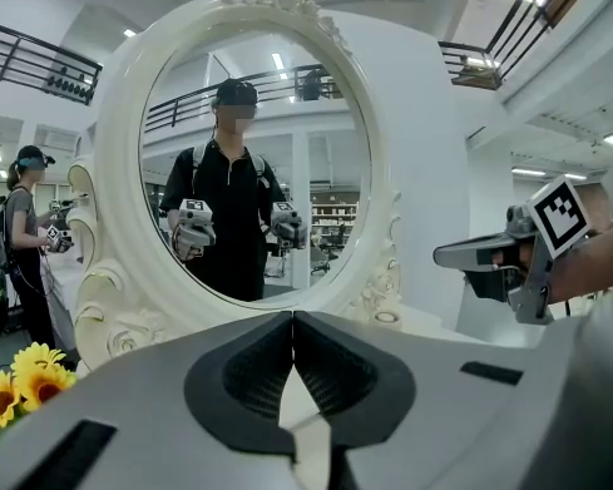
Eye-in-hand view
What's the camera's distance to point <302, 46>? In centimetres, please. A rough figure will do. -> approx. 30 cm
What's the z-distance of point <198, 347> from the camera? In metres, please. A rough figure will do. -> approx. 0.07 m
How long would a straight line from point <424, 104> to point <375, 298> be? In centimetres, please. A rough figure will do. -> approx. 80 cm
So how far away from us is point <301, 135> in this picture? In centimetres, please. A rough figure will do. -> approx. 265 cm
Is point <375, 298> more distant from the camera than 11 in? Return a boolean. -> true
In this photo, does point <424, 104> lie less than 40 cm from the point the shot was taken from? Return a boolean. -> false
